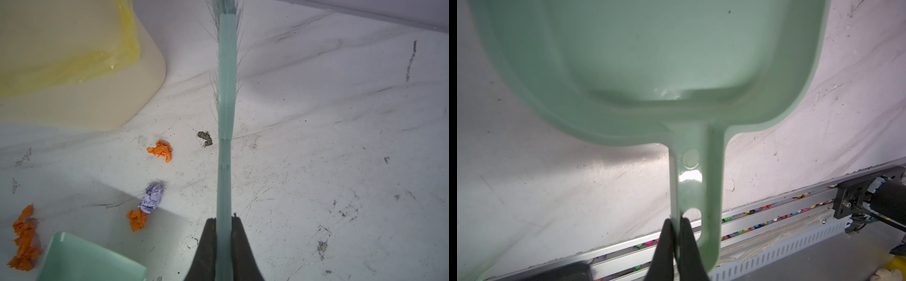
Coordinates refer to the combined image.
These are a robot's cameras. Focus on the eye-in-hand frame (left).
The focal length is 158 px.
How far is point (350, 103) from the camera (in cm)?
27.0
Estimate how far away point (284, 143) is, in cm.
27.4
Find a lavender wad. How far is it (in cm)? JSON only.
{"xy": [151, 198], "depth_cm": 28.2}
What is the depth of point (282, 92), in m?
0.283
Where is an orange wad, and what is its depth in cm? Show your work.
Position in the image: (136, 220)
Endpoints: (134, 209), (141, 228)
Apparent span = sqrt((141 - 134)^2 + (228 - 209)^2) = 20 px
True span: about 3.3 cm
Distance from the camera = focal length * true span / apparent span = 158 * 3.3 / 20 = 26.1 cm
